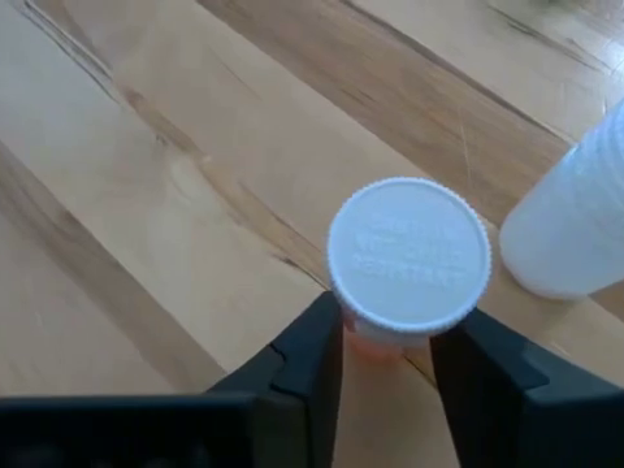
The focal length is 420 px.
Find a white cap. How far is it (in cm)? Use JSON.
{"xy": [410, 254], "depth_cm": 6.7}
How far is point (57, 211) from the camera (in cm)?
13.4
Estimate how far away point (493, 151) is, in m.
0.149
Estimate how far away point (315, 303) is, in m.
0.096
